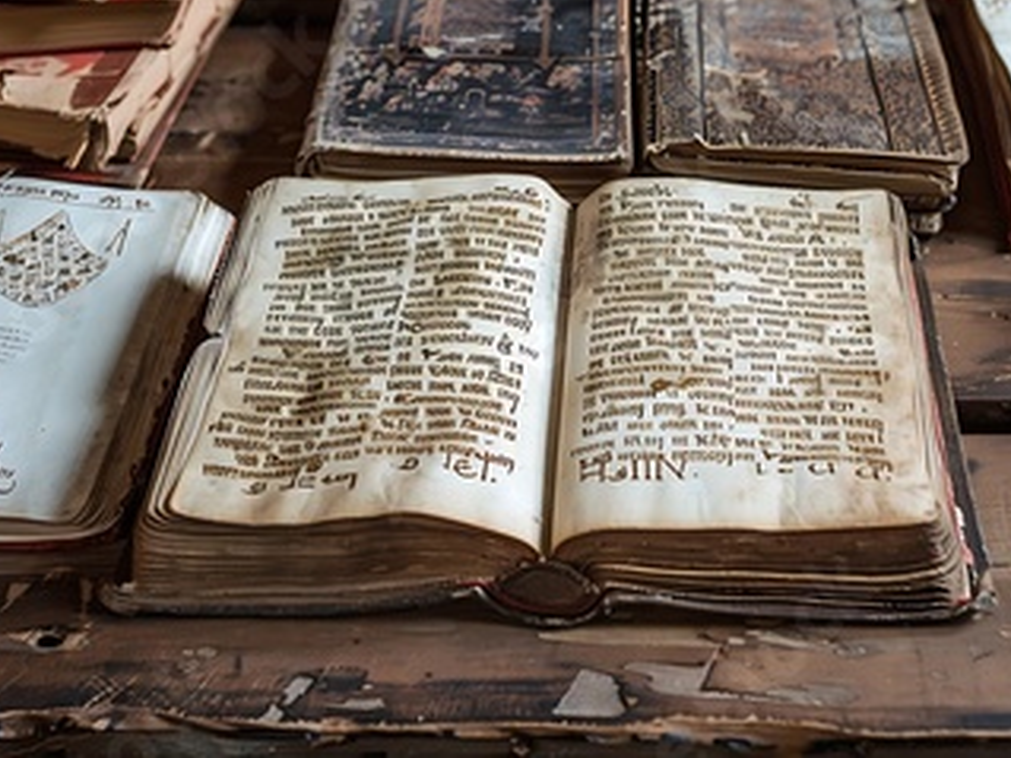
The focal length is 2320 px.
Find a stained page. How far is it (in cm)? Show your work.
Location: (381, 356)
Edge pixels: (175, 512), (562, 214)
Apparent size = sqrt((562 - 175)**2 + (512 - 214)**2) = 488 px
Physical size ~ 21.8 cm
Distance = focal length * physical size / apparent size = 2320 * 21.8 / 488 = 103.6 cm
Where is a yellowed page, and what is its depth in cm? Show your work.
Location: (740, 363)
Edge pixels: (565, 328), (917, 401)
Apparent size = sqrt((917 - 565)**2 + (401 - 328)**2) = 359 px
Physical size ~ 16.0 cm
Distance = focal length * physical size / apparent size = 2320 * 16.0 / 359 = 103.4 cm
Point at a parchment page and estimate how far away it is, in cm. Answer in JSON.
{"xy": [17, 350], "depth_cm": 106.8}
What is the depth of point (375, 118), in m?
1.19
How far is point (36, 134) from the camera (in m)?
1.18
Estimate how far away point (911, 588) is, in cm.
97.9
